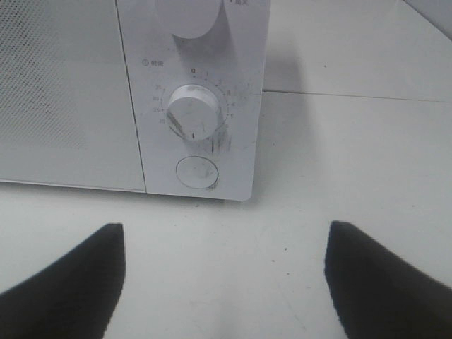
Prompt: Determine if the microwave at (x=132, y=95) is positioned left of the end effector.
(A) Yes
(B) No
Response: (A) Yes

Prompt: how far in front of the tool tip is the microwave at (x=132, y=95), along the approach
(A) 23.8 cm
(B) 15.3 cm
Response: (B) 15.3 cm

